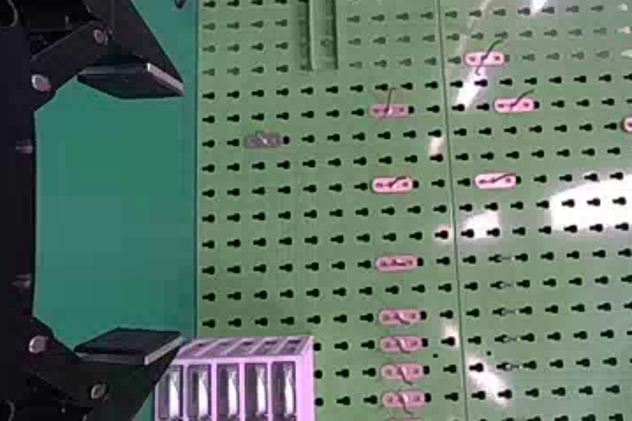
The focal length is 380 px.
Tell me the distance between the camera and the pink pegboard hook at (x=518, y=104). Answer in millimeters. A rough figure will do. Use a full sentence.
Seen from the camera, the pink pegboard hook at (x=518, y=104) lies at a depth of 755 mm.

